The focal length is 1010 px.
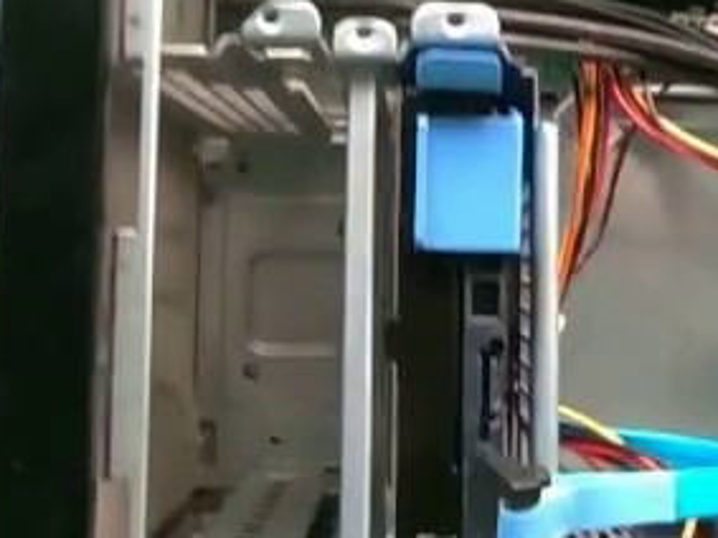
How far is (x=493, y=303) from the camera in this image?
20.7cm

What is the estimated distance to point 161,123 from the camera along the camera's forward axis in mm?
298

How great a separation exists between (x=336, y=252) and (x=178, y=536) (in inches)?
4.21

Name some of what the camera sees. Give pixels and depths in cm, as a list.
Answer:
- disk (460, 376): 20.7 cm

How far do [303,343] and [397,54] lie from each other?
7.00 inches

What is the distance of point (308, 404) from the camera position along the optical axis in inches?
14.31

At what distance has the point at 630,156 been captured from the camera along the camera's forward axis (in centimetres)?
35.9

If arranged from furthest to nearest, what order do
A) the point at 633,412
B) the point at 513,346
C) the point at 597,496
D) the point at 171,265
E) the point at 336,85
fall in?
the point at 633,412 > the point at 171,265 > the point at 336,85 > the point at 513,346 > the point at 597,496

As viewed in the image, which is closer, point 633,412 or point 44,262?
point 44,262

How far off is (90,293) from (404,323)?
0.199 feet

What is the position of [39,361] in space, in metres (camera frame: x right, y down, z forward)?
(-0.056, 0.016, 0.189)

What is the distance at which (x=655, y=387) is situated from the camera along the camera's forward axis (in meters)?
0.359

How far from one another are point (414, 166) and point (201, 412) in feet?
0.609

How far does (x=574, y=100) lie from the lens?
290 millimetres

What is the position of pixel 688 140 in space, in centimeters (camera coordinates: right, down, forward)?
(9.3, -3.6, 27.2)

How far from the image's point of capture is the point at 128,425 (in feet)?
0.645

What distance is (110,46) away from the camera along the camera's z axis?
7.49 inches

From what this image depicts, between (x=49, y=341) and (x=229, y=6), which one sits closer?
(x=49, y=341)
